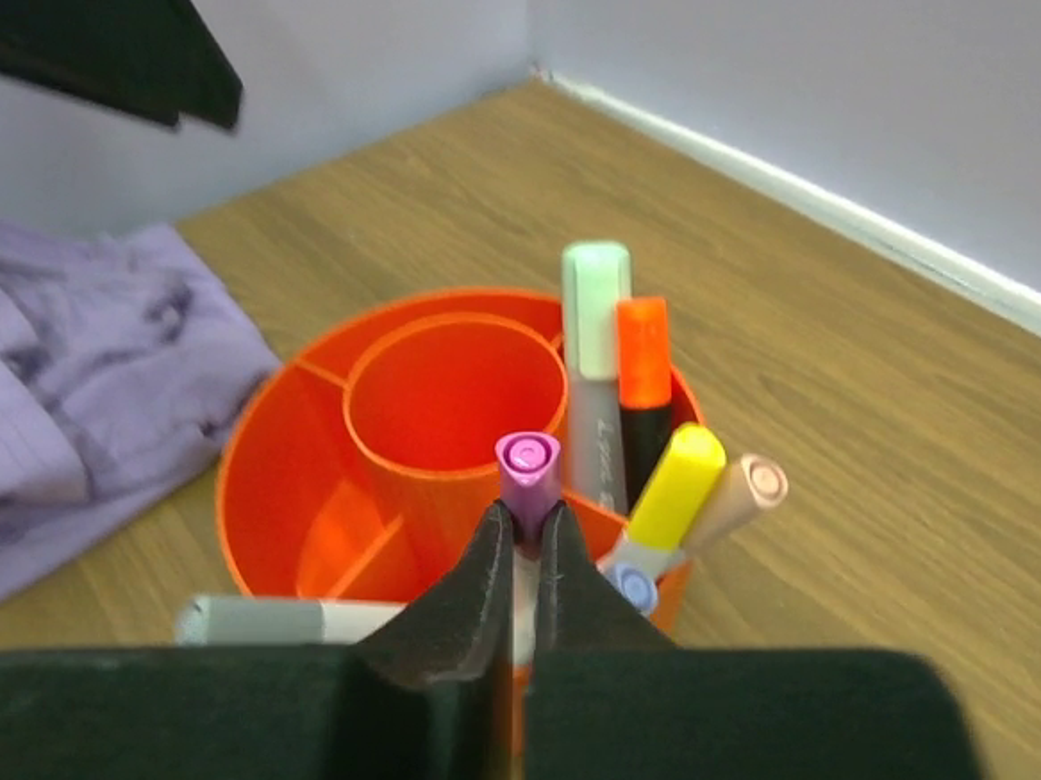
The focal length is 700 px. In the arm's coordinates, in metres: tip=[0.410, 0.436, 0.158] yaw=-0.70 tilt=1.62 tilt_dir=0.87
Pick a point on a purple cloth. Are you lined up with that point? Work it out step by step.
Purple cloth: at (125, 365)
Where the gripper would land if it went straight down: (533, 524)
Error right in the image ≈ -0.201 m
Error up in the image ≈ 0.163 m
Image right, in the arm's axes = (cos(yaw), sin(yaw)) = (cos(-0.70), sin(-0.70)) = (0.765, -0.644)
Image up, in the arm's axes = (-sin(yaw), cos(yaw)) = (0.644, 0.765)
Move = error right × image right + error up × image up = -0.201 × (0.765, -0.644) + 0.163 × (0.644, 0.765) = (-0.049, 0.254) m
New position = tip + move = (0.410, 0.436) + (-0.049, 0.254) = (0.361, 0.690) m
Length of the move = √((-0.049)² + 0.254²) = 0.259 m
Lined up (within 0.02 m)? 0.259 ≥ 0.02, so no
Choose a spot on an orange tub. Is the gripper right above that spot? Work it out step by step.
Orange tub: at (365, 447)
Where the gripper would land if it went straight down: (533, 524)
Error right in the image ≈ -0.045 m
Error up in the image ≈ 0.034 m
Image right, in the arm's axes = (cos(yaw), sin(yaw)) = (cos(-0.70), sin(-0.70)) = (0.765, -0.644)
Image up, in the arm's axes = (-sin(yaw), cos(yaw)) = (0.644, 0.765)
Move = error right × image right + error up × image up = -0.045 × (0.765, -0.644) + 0.034 × (0.644, 0.765) = (-0.013, 0.055) m
New position = tip + move = (0.410, 0.436) + (-0.013, 0.055) = (0.397, 0.491) m
Length of the move = √((-0.013)² + 0.055²) = 0.057 m
Lined up (within 0.02 m)? 0.057 ≥ 0.02, so no
